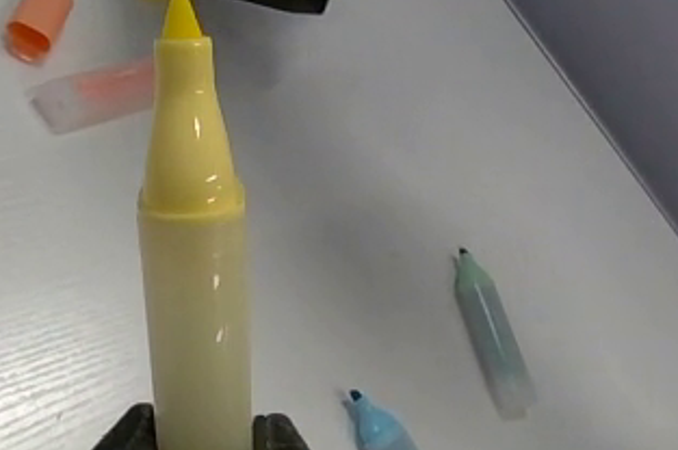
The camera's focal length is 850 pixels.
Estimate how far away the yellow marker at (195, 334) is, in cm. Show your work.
True size ≈ 1.3 cm
Endpoints: (151, 337), (248, 332)
Size in the image = √((248 - 151)² + (337 - 332)²) = 97 px
Distance = focal length · true size / size in the image = 850 · 1.3 / 97 = 11.4 cm
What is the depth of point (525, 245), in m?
0.554
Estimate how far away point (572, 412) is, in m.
0.498
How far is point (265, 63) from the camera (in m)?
0.513
